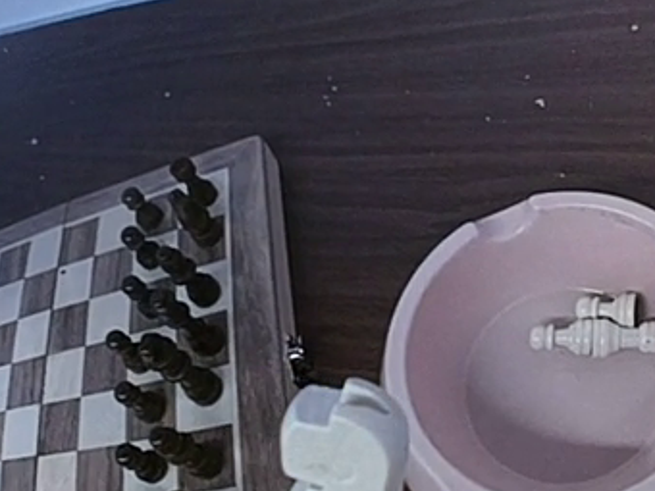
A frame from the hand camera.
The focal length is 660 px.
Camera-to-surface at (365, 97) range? Roughly 40.8 cm.
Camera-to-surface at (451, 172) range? Roughly 35.3 cm.
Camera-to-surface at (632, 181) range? Roughly 30.9 cm.
